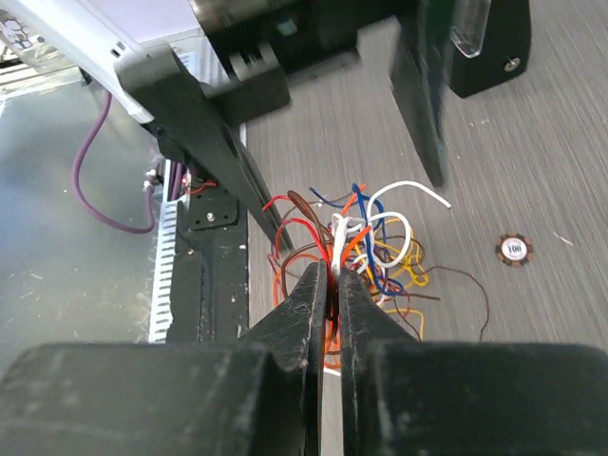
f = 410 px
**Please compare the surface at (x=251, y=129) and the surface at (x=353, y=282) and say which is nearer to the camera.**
The surface at (x=353, y=282).

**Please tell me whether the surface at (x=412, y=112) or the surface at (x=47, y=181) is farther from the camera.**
The surface at (x=47, y=181).

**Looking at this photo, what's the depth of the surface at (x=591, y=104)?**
Approximately 499 millimeters.

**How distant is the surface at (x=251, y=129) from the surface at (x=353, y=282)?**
Approximately 540 millimeters.

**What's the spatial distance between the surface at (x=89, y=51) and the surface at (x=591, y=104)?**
Approximately 585 millimeters.

